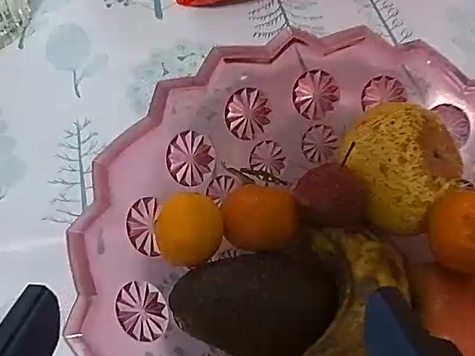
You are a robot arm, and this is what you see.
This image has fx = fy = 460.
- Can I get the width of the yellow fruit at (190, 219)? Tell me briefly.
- The breadth of the yellow fruit at (190, 219) is about 3.2 cm.
